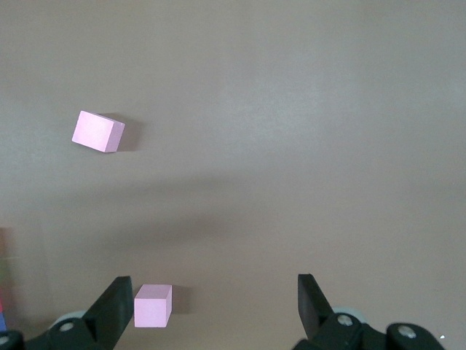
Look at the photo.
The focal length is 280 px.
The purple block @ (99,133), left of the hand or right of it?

left

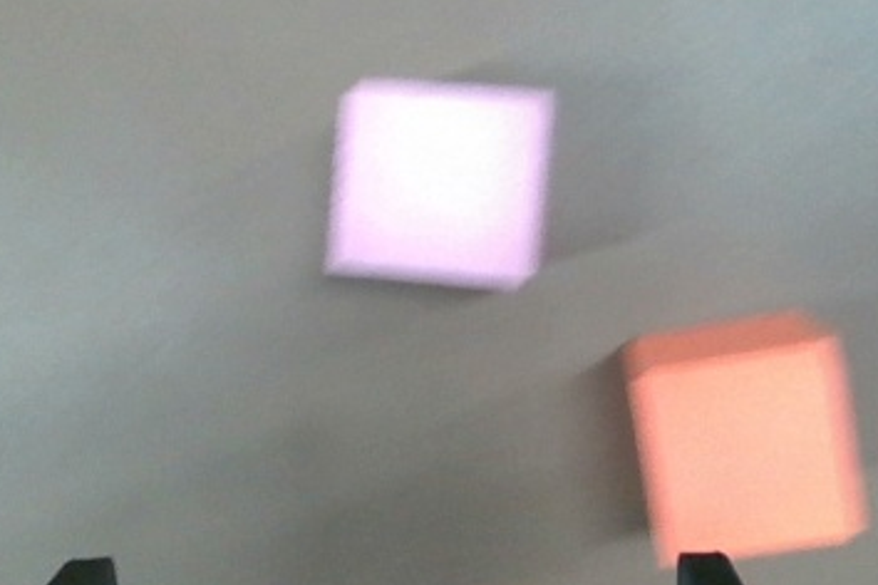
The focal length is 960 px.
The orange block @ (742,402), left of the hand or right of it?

right

